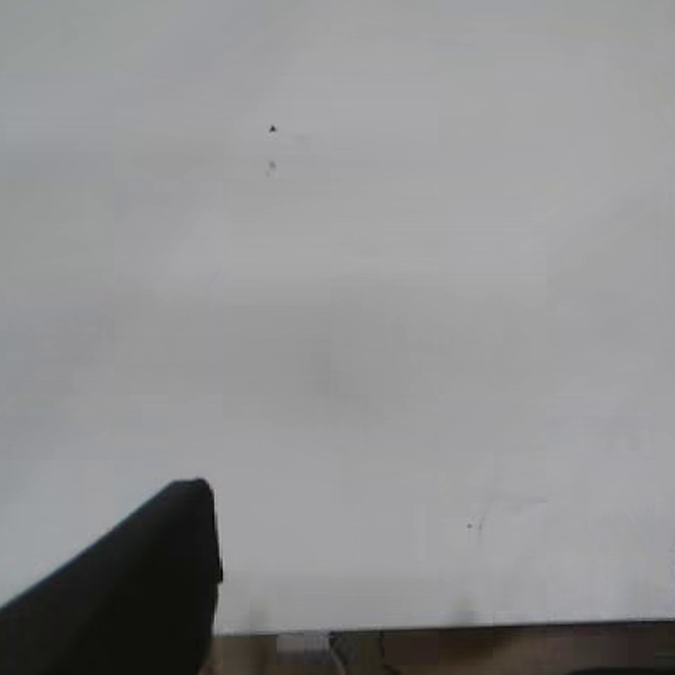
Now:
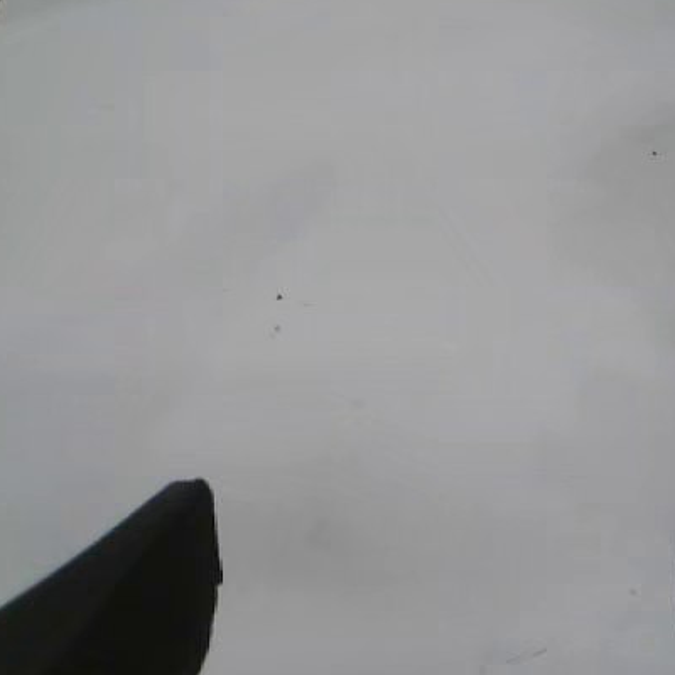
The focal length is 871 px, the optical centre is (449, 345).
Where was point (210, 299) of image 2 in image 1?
[201, 126]
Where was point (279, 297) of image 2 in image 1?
[270, 130]
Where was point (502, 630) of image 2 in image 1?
[502, 477]
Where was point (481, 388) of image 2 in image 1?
[489, 231]
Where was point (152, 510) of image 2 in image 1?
on the gripper
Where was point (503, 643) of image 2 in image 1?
[504, 490]
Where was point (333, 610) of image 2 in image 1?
[337, 455]
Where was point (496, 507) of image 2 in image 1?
[501, 356]
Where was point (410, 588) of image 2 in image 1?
[413, 435]
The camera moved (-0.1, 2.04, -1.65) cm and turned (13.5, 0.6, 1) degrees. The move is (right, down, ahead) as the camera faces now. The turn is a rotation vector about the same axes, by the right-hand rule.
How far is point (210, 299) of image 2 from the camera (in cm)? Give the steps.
In image 1: (201, 126)
Lens distortion: small
Without the rotation = (201, 126) rotated by (-13.5, -0.6, -1) degrees = (197, 340)
Parallax in y = 340 - 299 = 41 px
Pixels from centre = 340 - 345 = -5 px
Depth = (focal length * move down - pixels from centre * move ahead) / parallax = (871 * 2.04 - (-5) * (-1.65)) / 41 = (1776.84 - 8.25) / 41 = 1768.59 / 41 = 43.1 cm
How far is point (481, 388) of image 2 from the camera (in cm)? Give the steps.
In image 1: (489, 231)
Lens distortion: small
Without the rotation = (489, 231) rotated by (-13.5, -0.6, -1) degrees = (480, 437)
Parallax in y = 437 - 388 = 49 px
Pixels from centre = 437 - 345 = 92 px
Depth = (focal length * move down - pixels from centre * move ahead) / parallax = (871 * 2.04 - 92 * (-1.65)) / 49 = (1776.84 - (-151.8)) / 49 = 1928.64 / 49 = 39.4 cm
